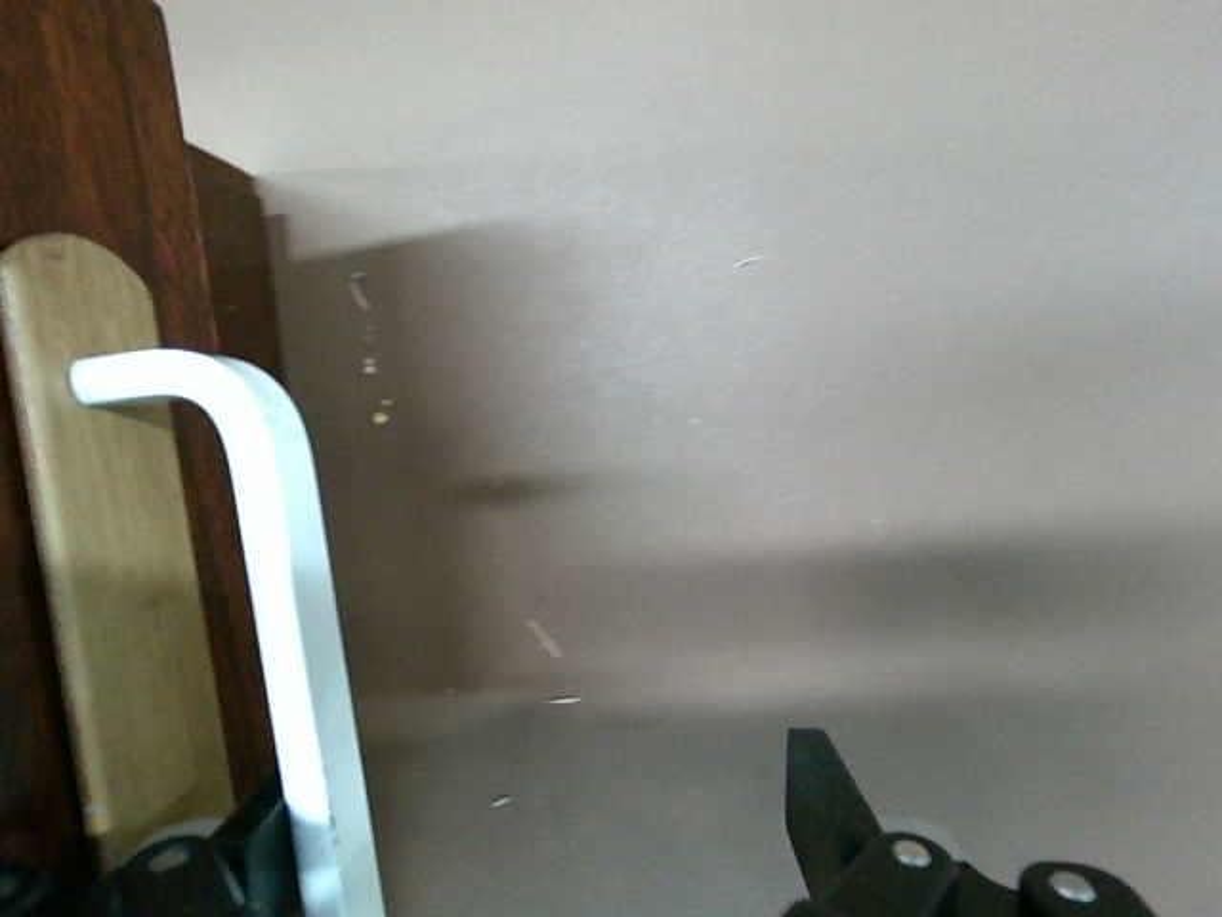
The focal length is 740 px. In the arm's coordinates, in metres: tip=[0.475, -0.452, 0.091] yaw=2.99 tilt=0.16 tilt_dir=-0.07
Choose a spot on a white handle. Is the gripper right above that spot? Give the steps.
White handle: at (256, 419)
Where the gripper would land: (633, 614)
Error right in the picture ≈ -0.040 m
Error up in the picture ≈ 0.075 m
Picture right, in the arm's axes = (cos(yaw), sin(yaw)) = (cos(2.99), sin(2.99)) = (-0.989, 0.151)
Picture up, in the arm's axes = (-sin(yaw), cos(yaw)) = (-0.151, -0.989)
Move = error right · picture right + error up · picture up = -0.040 · (-0.989, 0.151) + 0.075 · (-0.151, -0.989) = (0.028, -0.080) m
Goal = tip + move = (0.475, -0.452) + (0.028, -0.080) = (0.503, -0.532) m
Distance to move = √(0.028² + (-0.080)²) = 0.085 m
Lined up (within 0.02 m)? 0.085 ≥ 0.02, so no
